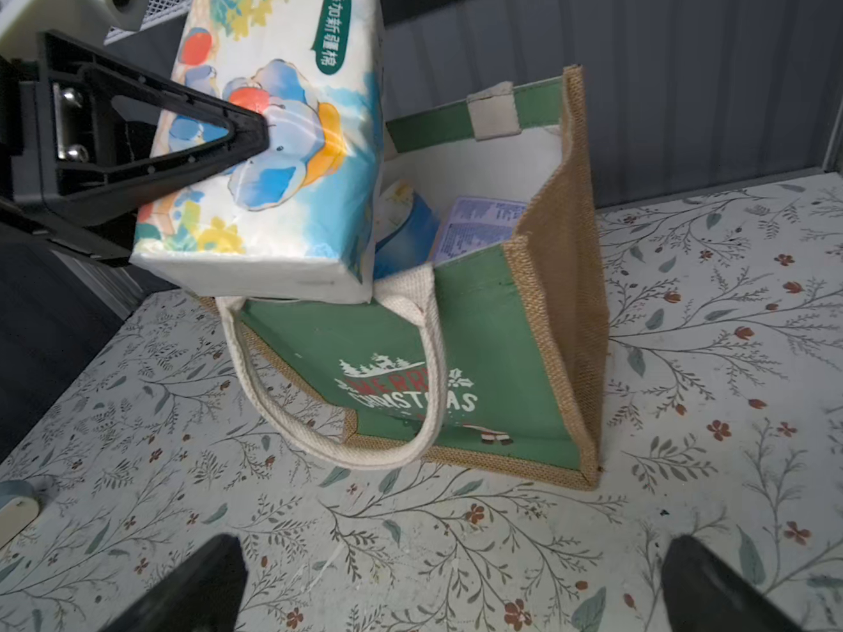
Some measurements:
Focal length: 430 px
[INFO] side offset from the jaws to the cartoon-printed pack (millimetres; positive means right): -84
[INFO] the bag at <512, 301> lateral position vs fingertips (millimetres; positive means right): 28
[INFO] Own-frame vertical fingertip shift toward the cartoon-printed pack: up
